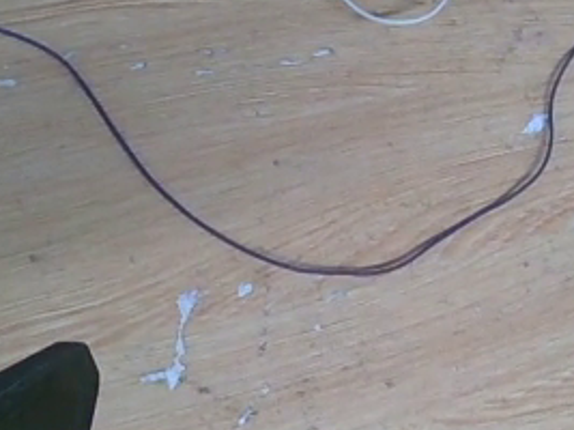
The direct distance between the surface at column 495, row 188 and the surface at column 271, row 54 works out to 0.116 m.
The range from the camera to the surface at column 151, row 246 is 0.341 m.
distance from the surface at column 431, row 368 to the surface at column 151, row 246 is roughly 0.128 m
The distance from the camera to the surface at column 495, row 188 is 0.380 m.
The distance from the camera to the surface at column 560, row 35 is 0.405 m.
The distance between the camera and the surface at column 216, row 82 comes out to 0.362 m.
